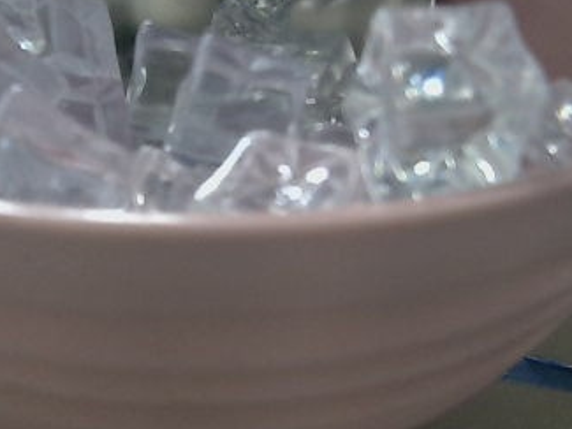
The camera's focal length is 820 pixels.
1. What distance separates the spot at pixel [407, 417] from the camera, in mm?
128 mm
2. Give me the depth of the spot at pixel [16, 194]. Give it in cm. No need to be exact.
14 cm
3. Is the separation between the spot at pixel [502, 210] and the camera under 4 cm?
no
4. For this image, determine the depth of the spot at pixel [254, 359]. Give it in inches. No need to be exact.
4 in
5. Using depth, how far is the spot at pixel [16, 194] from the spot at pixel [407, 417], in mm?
73 mm
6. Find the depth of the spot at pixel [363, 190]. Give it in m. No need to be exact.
0.14 m
